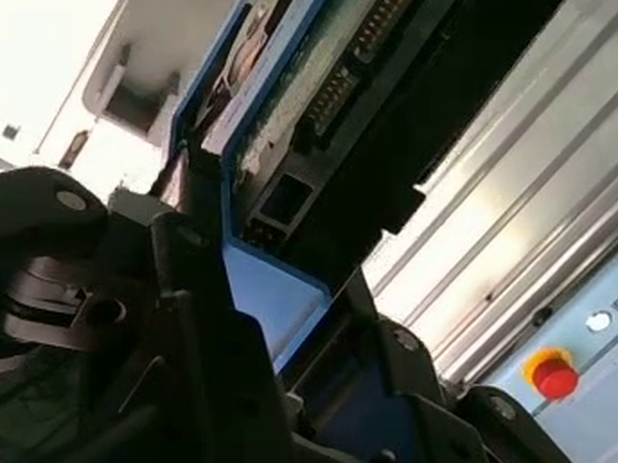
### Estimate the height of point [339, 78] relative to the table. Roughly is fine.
32 cm

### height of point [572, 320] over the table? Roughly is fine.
4 cm

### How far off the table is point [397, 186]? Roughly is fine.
33 cm

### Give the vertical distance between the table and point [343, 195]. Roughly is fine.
33 cm

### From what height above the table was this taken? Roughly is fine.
44 cm

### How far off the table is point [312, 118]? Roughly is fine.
32 cm

